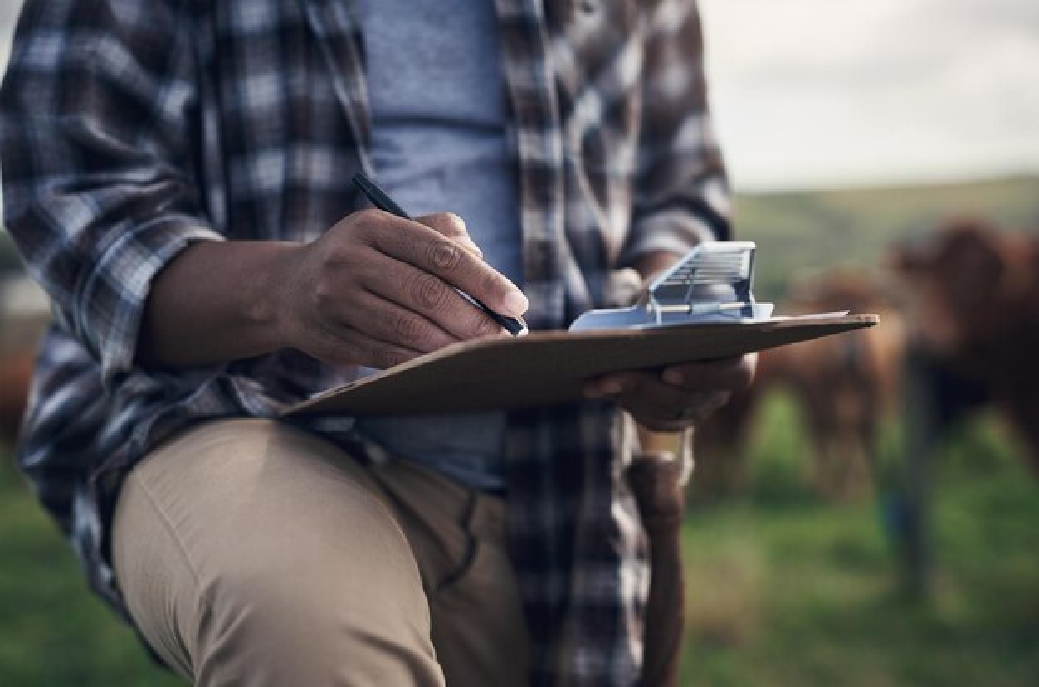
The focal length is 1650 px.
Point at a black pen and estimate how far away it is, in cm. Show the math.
Location: (399, 211)
Edges: (356, 173), (521, 336)
Size in the image = √((521 - 356)² + (336 - 173)²) = 232 px
Physical size ≈ 12.0 cm
Distance from the camera = focal length · physical size / size in the image = 1650 · 12.0 / 232 = 85.3 cm
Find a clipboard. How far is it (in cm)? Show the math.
Location: (555, 364)
Edges: (286, 414), (878, 319)
Size in the image = √((878 - 286)² + (414 - 319)²) = 600 px
Physical size ≈ 30.2 cm
Distance from the camera = focal length · physical size / size in the image = 1650 · 30.2 / 600 = 83.0 cm
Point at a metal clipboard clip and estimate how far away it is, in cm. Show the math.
Location: (691, 292)
Edges: (571, 331), (752, 272)
Size in the image = √((752 - 571)² + (331 - 272)²) = 190 px
Physical size ≈ 9.6 cm
Distance from the camera = focal length · physical size / size in the image = 1650 · 9.6 / 190 = 83.4 cm
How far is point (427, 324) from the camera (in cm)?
82.4
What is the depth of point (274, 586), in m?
0.79
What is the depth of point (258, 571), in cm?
79.6
